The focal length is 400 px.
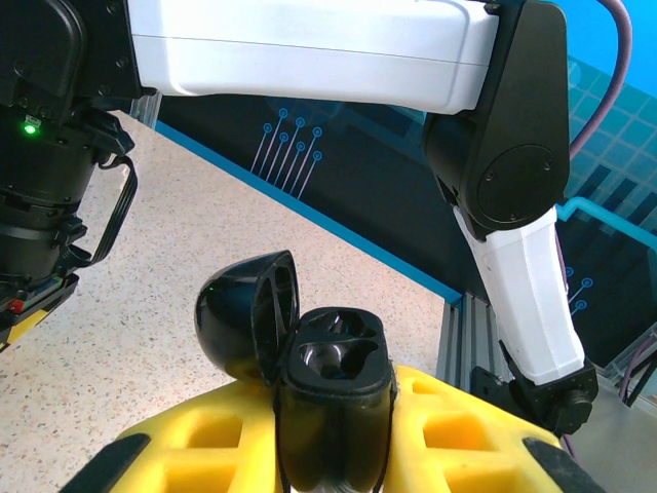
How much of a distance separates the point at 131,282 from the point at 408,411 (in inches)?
16.58

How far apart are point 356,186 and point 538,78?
1.784ft

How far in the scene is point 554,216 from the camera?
272 mm

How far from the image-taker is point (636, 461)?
546mm

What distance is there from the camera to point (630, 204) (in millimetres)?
615

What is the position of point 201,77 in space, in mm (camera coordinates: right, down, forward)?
(-65, -86, 204)

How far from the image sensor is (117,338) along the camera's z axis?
1.194ft

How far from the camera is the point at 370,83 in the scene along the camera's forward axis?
0.706 feet

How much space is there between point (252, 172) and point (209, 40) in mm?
615

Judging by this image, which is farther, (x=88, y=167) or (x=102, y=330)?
(x=102, y=330)

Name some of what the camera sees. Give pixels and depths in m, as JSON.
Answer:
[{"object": "black charging case", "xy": [334, 370], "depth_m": 0.078}, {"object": "lid", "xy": [240, 318], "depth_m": 0.069}]

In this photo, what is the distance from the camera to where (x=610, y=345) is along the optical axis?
27.61 inches

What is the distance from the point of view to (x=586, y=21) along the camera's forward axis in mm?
544

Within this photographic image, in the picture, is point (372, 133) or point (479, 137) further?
point (372, 133)

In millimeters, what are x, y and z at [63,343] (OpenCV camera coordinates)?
(-226, 83, 337)

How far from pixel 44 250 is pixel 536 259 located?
33.3cm

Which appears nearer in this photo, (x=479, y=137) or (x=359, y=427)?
(x=359, y=427)

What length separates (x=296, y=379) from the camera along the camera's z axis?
67 millimetres
